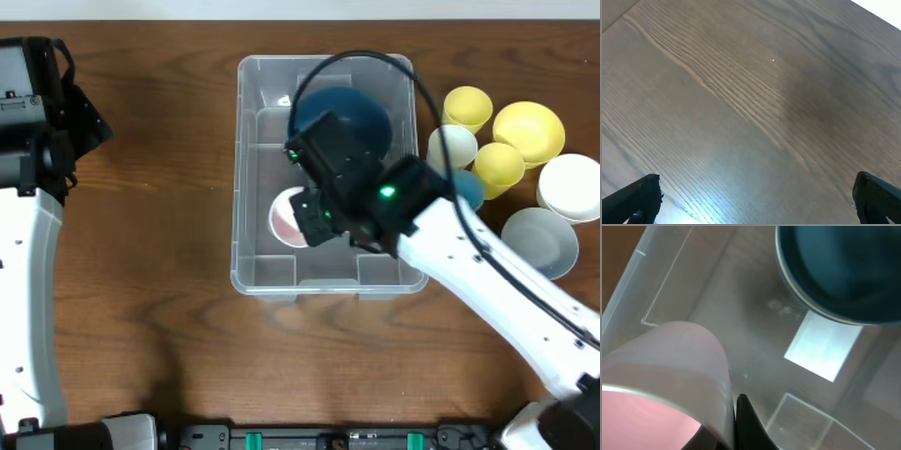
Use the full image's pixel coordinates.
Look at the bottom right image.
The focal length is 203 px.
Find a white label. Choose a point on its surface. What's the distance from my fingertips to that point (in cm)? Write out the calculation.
Where the fingertips would meet: at (729, 411), depth ≈ 9.5 cm
White label: at (822, 350), depth ≈ 26.5 cm
Ahead = object depth - fingertip depth = 26.5 - 9.5 = 17.0 cm
Right of the fingertips ≈ 12.2 cm
Down from the fingertips ≈ -1.7 cm
Total distance = √(ahead² + right² + down²) = √(17.0² + 12.2² + (-1.7)²) = 21.0 cm
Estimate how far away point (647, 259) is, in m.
0.289
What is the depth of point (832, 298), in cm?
23.7
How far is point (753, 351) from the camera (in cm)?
27.6
